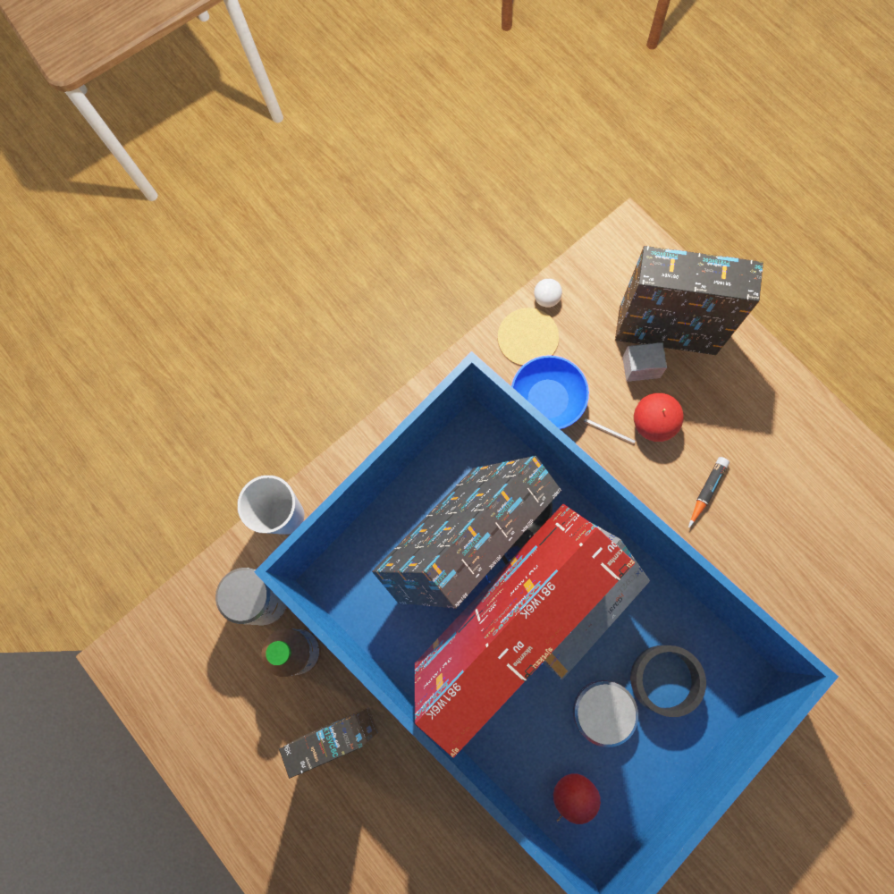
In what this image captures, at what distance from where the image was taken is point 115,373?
2005 mm

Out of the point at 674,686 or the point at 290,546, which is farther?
the point at 674,686

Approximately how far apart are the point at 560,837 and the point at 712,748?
239 millimetres

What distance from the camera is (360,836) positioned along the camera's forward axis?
1.13m

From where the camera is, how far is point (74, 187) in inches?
83.68

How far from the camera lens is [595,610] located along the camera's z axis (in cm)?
104.5

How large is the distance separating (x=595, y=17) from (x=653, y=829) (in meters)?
1.96

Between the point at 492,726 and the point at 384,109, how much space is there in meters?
1.61

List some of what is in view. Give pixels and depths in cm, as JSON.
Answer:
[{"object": "ball", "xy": [548, 292], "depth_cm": 124.8}, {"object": "can", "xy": [605, 713], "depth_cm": 111.2}]

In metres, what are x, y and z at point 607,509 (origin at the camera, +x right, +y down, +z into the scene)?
(0.225, 0.087, 1.163)

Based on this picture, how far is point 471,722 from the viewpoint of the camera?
861mm

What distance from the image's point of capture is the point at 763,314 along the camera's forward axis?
6.431ft

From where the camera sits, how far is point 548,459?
1.20 m

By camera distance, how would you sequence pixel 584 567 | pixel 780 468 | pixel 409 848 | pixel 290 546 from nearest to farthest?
pixel 584 567, pixel 290 546, pixel 409 848, pixel 780 468

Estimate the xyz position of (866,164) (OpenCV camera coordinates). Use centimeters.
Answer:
(103.1, -69.5, 203.5)

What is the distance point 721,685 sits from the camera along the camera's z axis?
1146mm

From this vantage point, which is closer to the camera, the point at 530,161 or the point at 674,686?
the point at 674,686

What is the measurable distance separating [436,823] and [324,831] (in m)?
0.15
